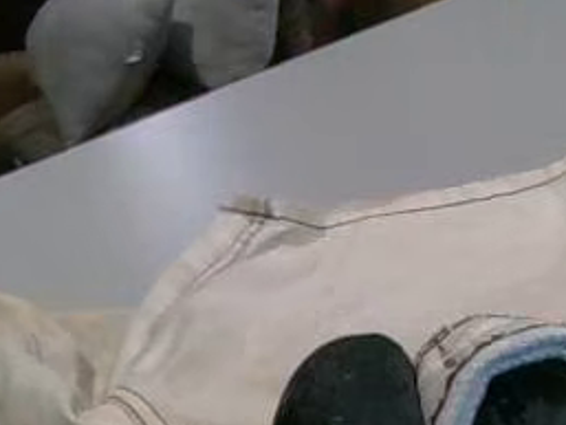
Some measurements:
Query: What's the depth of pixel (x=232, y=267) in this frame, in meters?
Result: It's roughly 0.435 m from the lens.
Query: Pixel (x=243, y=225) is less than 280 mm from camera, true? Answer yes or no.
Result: no
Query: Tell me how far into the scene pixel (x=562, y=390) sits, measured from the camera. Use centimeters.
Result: Roughly 7.1 cm.
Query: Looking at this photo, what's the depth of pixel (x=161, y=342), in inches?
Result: About 14.7 in.
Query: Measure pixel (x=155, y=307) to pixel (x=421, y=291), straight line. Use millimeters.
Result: 119 mm or so.
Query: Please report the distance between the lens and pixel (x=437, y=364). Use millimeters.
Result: It's 80 mm away.
